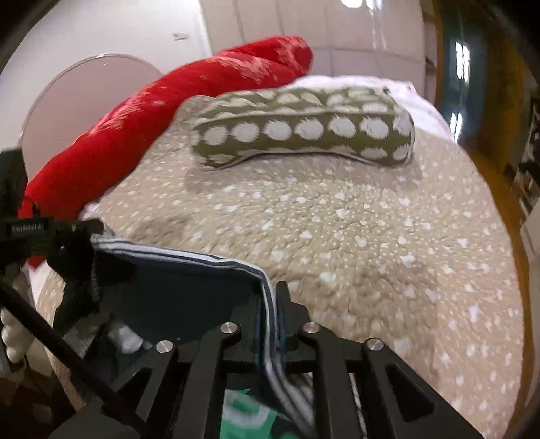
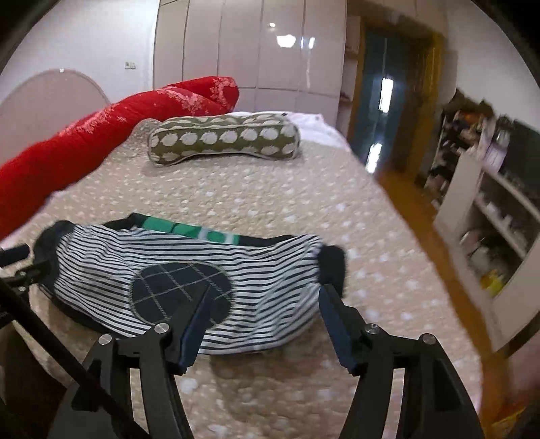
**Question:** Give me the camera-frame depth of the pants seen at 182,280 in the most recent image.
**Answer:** About 194 mm.

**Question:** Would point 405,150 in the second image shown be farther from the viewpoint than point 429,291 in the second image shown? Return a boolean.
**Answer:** True

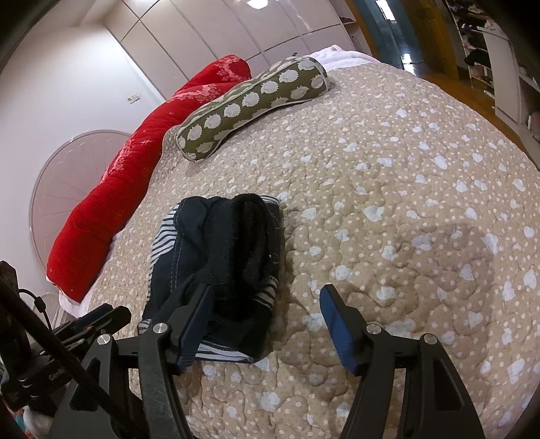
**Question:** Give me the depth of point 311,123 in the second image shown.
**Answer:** About 1045 mm.

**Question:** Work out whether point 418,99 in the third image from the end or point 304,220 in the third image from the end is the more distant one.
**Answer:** Point 418,99 in the third image from the end.

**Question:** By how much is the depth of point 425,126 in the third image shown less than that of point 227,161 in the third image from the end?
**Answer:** 190 mm.

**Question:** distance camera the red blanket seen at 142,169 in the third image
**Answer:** About 569 mm.

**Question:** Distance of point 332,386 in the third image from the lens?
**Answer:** About 92 mm.

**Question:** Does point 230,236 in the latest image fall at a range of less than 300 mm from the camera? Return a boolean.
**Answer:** True

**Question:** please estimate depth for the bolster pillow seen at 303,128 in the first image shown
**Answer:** About 276 mm.

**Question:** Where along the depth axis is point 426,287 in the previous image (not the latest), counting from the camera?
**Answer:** About 211 mm.

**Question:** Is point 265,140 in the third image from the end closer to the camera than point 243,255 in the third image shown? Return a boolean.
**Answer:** False

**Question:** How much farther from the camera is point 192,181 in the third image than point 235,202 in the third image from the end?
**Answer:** 135 mm.

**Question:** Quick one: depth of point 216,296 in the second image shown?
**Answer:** About 186 mm.

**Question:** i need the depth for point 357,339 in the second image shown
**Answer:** About 68 mm.

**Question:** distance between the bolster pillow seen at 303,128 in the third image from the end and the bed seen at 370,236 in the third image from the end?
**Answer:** About 182 mm.

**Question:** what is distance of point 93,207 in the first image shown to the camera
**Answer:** About 372 mm.

